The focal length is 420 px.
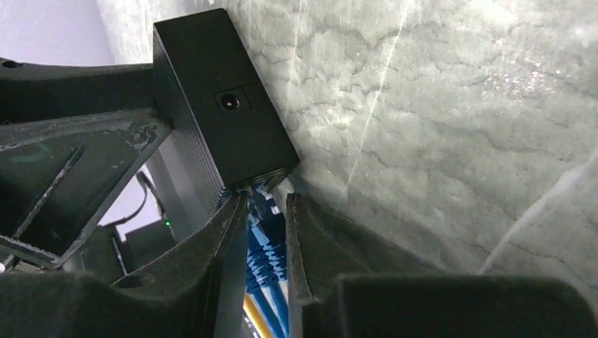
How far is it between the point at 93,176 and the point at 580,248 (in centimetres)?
17.3

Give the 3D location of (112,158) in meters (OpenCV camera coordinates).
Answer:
(-0.079, -0.005, 0.175)

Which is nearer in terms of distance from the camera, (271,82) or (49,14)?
(271,82)

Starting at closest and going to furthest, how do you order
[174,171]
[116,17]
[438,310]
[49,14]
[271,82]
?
[438,310], [271,82], [174,171], [116,17], [49,14]

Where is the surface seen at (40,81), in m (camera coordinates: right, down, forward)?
(-0.119, -0.040, 0.187)

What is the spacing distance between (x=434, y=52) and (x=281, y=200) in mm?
100

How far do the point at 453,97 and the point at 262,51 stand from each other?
8.0cm

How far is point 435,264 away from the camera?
9.8cm

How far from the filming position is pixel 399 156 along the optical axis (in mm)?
95

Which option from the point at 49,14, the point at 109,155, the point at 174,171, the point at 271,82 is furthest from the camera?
the point at 49,14

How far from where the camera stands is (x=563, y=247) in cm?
6.7

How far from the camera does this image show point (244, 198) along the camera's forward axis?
134 mm

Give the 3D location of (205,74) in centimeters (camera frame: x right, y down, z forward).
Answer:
(-3.3, -3.3, 14.5)

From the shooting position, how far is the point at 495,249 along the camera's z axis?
0.262ft

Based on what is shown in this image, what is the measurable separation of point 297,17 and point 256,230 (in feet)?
0.242

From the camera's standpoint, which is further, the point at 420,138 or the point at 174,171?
the point at 174,171

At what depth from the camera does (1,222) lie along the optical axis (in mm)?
174

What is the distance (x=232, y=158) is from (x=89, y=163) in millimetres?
75

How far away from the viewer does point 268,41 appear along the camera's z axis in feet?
0.436

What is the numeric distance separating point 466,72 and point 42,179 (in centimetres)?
17.2

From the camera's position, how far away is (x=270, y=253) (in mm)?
148

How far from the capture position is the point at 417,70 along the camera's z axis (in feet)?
0.265

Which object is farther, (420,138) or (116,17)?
(116,17)
